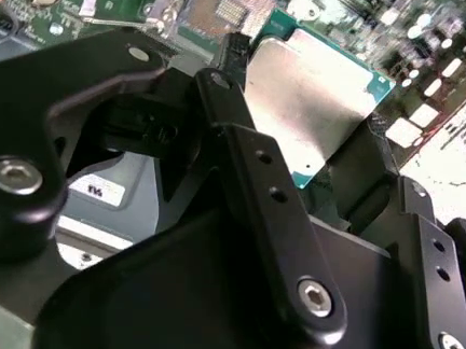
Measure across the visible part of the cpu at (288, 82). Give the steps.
Real size ≈ 4.4 cm
Edges: (253, 51), (347, 136)
Size in pixels = √((347 - 253)² + (136 - 51)²) = 127 px
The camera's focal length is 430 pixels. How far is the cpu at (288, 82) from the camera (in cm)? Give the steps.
Distance = focal length · real size / size in pixels = 430 · 4.4 / 127 = 14.9 cm
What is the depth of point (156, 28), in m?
0.290
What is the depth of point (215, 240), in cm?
7.8
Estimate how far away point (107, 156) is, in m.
0.111
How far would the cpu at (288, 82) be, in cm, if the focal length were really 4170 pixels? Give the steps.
Distance = focal length · real size / size in pixels = 4170 · 4.4 / 127 = 144.5 cm
